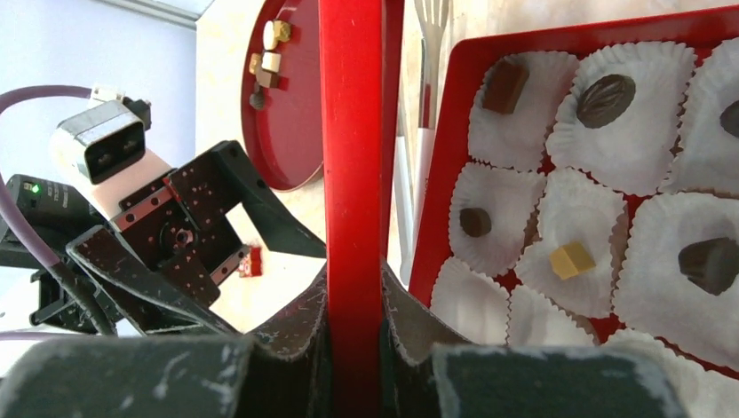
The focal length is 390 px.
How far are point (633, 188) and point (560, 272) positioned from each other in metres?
0.069

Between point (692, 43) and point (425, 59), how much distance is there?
0.206m

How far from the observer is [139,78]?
867 mm

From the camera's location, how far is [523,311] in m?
0.287

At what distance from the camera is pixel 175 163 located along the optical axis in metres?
0.917

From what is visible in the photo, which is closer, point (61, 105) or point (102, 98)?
point (102, 98)

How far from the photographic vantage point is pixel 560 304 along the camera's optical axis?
0.876 ft

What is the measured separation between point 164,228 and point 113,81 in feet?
2.447

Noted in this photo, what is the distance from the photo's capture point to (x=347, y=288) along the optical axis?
3.49 inches

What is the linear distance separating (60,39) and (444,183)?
35.26 inches

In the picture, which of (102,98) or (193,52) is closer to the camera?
(102,98)

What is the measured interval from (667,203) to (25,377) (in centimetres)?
28.1

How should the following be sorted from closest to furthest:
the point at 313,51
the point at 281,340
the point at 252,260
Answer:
the point at 281,340 → the point at 313,51 → the point at 252,260

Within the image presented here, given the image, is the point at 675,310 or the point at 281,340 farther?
the point at 675,310

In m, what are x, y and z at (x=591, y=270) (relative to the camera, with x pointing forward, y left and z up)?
(0.255, -0.149, -0.041)

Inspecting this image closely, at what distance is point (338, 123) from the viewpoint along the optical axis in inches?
3.16

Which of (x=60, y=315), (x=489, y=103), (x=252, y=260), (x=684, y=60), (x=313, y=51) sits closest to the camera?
(x=684, y=60)

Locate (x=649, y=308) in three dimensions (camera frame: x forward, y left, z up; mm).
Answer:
(228, -168, -60)

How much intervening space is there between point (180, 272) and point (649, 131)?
326 millimetres

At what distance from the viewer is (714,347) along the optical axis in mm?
206

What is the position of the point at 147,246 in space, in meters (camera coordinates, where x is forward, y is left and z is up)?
(0.278, 0.162, -0.027)

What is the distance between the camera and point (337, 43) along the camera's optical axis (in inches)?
3.02

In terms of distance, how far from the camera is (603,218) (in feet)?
0.812
